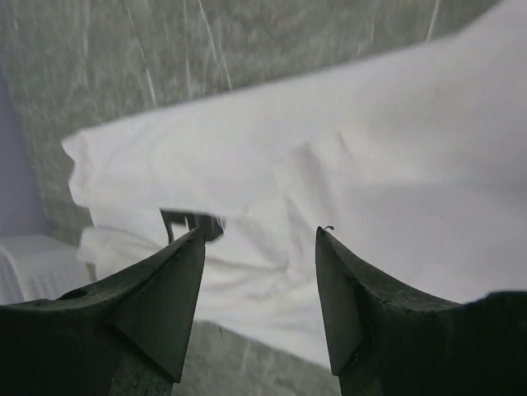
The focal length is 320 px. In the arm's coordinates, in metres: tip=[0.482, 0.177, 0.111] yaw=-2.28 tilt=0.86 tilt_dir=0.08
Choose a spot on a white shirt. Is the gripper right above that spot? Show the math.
White shirt: pixel (370, 148)
Where the gripper would land: (348, 192)
Gap right in the picture ≈ 0.010 m
Gap up in the picture ≈ 0.030 m
Picture right, in the arm's axes = (cos(yaw), sin(yaw)) = (cos(-2.28), sin(-2.28)) = (-0.651, -0.759)
Picture up, in the arm's axes = (-sin(yaw), cos(yaw)) = (0.759, -0.651)
Move = gap right × picture right + gap up × picture up = 0.010 × (-0.651, -0.759) + 0.030 × (0.759, -0.651) = (0.016, -0.027) m
Goal = tip + move = (0.482, 0.177) + (0.016, -0.027) = (0.498, 0.150) m
Length of the move = √(0.016² + (-0.027)²) = 0.031 m
Lined up (within 0.02 m)? 0.031 ≥ 0.02, so no
